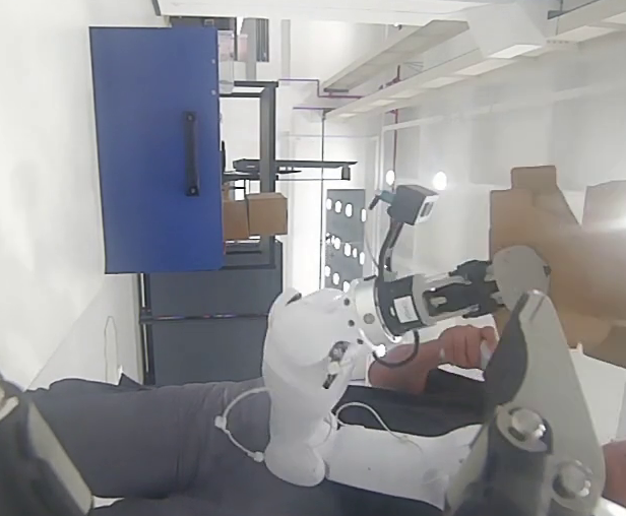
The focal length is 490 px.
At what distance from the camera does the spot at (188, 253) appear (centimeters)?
82.8 centimeters

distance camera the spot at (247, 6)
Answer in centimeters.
581.2 centimeters

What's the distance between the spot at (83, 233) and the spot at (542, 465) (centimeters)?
64.3 centimeters

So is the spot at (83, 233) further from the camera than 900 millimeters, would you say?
No

